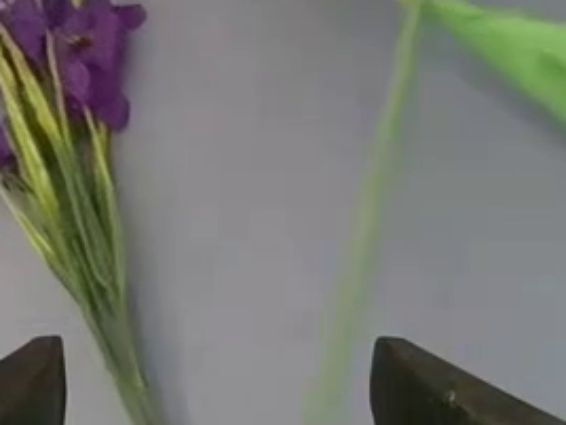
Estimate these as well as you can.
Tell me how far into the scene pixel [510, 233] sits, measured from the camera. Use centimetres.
23 centimetres, roughly.

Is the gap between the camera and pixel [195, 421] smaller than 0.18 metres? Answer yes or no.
No

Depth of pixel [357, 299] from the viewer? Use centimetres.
Its depth is about 24 centimetres.

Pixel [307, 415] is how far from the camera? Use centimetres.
23 centimetres from the camera.

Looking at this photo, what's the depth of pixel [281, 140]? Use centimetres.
I'd estimate 27 centimetres.

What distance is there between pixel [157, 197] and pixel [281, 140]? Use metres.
Looks like 0.06 metres.

